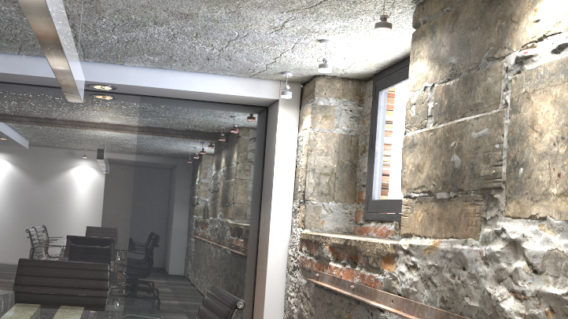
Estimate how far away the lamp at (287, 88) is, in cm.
480.8
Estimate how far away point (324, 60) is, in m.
3.857
